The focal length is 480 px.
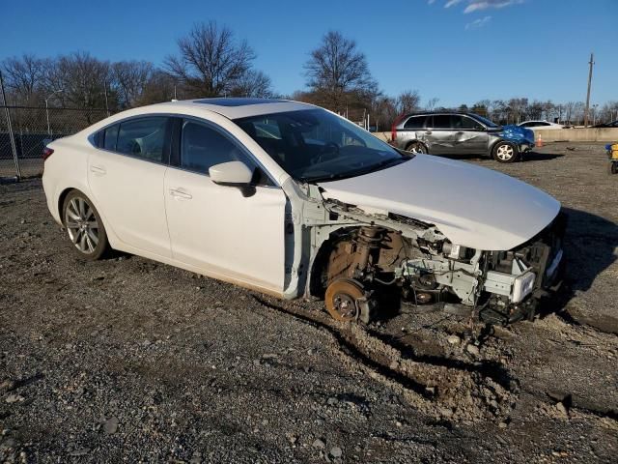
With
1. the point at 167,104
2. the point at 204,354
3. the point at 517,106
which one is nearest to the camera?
the point at 204,354

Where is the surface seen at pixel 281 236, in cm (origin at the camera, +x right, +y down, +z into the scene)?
(-20, 3, 347)

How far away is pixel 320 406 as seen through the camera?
2.67 m

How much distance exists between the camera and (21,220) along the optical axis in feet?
23.0

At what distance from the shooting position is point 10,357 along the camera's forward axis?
3271mm

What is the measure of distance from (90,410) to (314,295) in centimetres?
171

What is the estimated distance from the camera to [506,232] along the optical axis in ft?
9.75

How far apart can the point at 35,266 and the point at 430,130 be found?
42.4ft

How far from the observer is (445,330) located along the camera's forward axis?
355cm

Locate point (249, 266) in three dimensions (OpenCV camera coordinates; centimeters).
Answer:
(-46, 26, 371)

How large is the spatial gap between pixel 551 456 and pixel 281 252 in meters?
2.04

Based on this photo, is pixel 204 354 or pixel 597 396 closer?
pixel 597 396

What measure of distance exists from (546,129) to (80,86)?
37960mm

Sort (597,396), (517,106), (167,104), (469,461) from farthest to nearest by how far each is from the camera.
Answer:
1. (517,106)
2. (167,104)
3. (597,396)
4. (469,461)

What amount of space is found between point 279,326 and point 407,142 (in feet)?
43.4

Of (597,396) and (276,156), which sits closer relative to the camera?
(597,396)

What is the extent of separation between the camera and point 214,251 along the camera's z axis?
3.88 meters

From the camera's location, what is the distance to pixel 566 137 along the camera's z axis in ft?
95.0

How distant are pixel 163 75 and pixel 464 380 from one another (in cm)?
4345

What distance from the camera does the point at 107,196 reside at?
14.8 ft

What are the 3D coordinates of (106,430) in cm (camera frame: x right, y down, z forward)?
(-105, 103, 252)

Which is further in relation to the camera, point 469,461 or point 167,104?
point 167,104

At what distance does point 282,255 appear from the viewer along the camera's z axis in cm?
352
